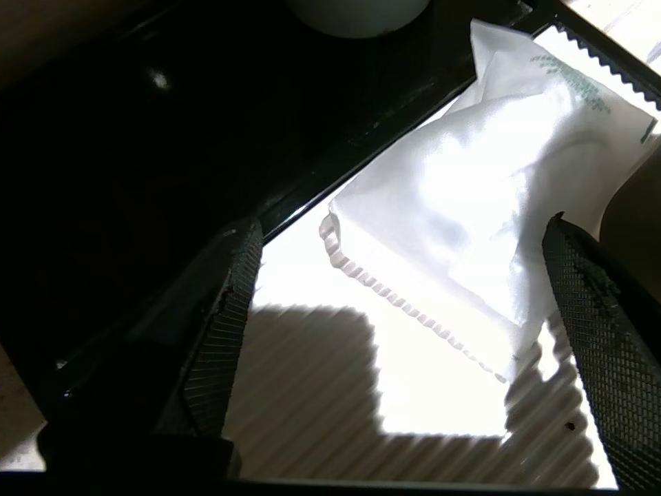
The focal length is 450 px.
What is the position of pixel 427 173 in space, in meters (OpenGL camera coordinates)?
(0.027, 0.021, -0.123)

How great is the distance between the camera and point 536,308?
0.386 ft

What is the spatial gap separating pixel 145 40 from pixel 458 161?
14.2cm

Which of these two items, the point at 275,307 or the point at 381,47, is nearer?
the point at 275,307

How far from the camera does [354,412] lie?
0.118m

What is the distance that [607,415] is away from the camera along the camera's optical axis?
79 mm

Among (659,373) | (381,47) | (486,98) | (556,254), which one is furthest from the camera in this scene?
(381,47)

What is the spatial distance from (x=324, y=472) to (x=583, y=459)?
0.216ft

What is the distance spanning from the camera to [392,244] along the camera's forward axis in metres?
0.121

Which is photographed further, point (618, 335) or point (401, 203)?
point (401, 203)

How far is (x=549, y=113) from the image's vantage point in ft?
0.400

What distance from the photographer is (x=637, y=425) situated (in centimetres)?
6.9

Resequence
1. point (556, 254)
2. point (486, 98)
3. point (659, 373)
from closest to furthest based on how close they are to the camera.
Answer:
point (659, 373) → point (556, 254) → point (486, 98)

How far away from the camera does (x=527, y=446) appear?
0.358 ft

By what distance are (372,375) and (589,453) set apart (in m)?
0.059

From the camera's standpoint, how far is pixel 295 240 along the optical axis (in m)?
0.136

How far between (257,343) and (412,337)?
0.143ft

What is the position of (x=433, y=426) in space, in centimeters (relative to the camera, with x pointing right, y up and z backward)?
(2.7, -4.7, -11.4)

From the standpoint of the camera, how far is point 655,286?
10.5 centimetres

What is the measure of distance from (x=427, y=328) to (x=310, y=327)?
3.3 centimetres

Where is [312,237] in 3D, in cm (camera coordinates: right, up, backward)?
(-0.5, 0.3, -13.6)

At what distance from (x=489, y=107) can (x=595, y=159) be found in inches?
1.36

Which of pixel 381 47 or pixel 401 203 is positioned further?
pixel 381 47
